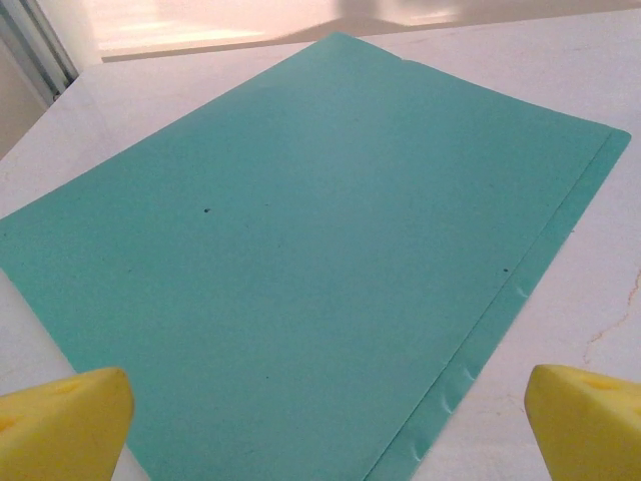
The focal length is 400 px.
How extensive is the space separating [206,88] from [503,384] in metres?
0.323

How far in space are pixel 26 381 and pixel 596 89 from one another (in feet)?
1.271

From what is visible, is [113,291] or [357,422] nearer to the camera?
[357,422]

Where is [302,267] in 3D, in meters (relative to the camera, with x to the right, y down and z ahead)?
(-0.009, 0.014, 0.201)

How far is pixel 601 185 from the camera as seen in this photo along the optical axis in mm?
216

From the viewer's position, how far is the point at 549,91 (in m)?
0.285

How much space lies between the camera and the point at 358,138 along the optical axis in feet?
0.888

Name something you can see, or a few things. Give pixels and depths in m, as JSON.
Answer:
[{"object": "folder", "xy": [301, 252], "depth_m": 0.208}]

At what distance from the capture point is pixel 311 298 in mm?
188

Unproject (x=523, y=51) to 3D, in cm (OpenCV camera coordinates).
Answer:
(17.1, -15.9, 33.0)

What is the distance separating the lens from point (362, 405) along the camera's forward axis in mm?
152

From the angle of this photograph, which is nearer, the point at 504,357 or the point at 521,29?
the point at 504,357

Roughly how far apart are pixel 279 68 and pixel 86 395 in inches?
13.12

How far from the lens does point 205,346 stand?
0.177m

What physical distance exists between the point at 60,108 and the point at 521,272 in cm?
39.8

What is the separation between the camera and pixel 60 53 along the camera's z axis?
0.424 meters

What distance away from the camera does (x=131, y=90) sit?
36.4cm

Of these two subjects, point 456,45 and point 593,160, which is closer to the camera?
point 593,160
